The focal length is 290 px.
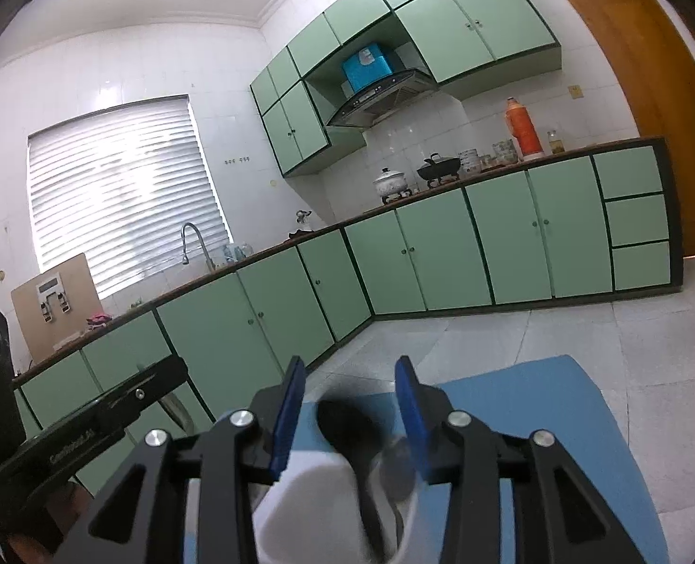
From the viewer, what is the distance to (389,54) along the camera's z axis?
1610 millimetres

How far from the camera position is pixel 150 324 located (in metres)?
1.12

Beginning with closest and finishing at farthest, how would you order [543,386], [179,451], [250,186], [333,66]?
[179,451] < [543,386] < [333,66] < [250,186]

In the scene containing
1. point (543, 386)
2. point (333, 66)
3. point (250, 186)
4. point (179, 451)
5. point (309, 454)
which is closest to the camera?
point (179, 451)

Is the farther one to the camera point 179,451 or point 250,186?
point 250,186

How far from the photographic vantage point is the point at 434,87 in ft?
5.34

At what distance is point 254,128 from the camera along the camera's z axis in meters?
2.22

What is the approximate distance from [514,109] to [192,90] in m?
2.36

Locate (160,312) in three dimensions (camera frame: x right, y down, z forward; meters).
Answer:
(-0.880, 0.132, 1.162)

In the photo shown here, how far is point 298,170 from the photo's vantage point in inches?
91.78

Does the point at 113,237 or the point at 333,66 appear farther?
the point at 333,66

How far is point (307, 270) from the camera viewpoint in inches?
70.74

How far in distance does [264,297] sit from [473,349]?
1119 millimetres

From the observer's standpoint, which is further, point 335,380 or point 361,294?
point 361,294

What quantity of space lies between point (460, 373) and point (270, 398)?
1.23 meters

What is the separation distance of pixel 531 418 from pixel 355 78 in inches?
86.46

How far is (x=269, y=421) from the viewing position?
8.1 centimetres

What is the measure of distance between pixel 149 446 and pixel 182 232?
1.76 meters

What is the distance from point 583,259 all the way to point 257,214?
2.19m

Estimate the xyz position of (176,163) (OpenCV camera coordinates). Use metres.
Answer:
(-1.241, -0.878, 1.736)

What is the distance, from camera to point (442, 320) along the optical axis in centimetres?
174.7

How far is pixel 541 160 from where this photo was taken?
105.9 cm

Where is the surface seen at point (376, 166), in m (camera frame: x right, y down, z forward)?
(0.238, -0.948, 2.258)
